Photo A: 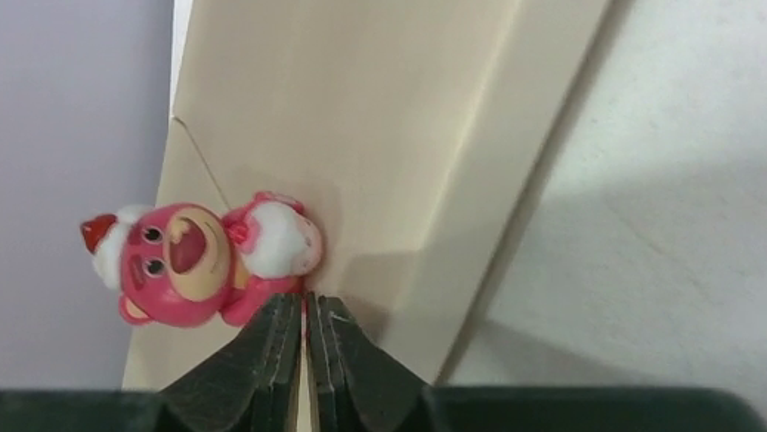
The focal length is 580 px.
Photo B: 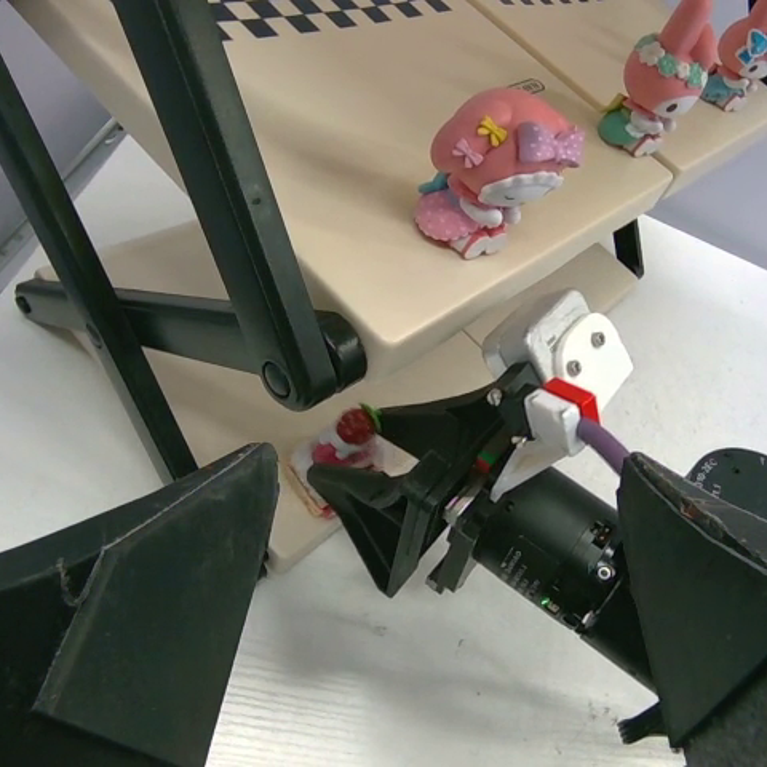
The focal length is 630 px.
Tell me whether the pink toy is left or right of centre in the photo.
right

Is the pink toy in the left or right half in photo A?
left

